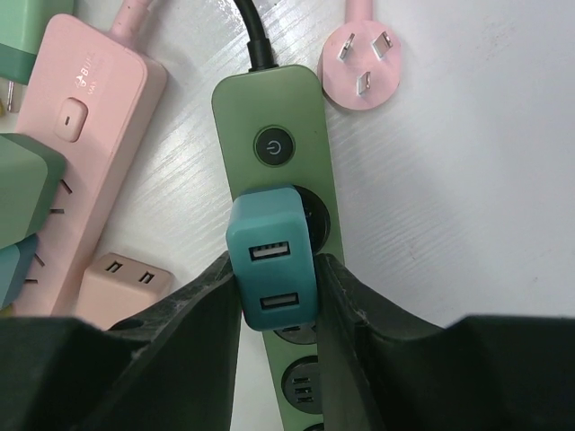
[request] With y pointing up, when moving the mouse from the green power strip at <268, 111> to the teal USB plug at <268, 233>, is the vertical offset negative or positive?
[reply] Negative.
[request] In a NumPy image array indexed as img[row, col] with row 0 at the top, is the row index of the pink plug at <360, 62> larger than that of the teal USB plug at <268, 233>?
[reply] No.
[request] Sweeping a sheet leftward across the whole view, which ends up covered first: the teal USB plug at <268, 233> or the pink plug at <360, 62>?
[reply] The pink plug.
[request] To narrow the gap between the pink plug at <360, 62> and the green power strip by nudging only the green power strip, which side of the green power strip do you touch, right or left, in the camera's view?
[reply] Left.
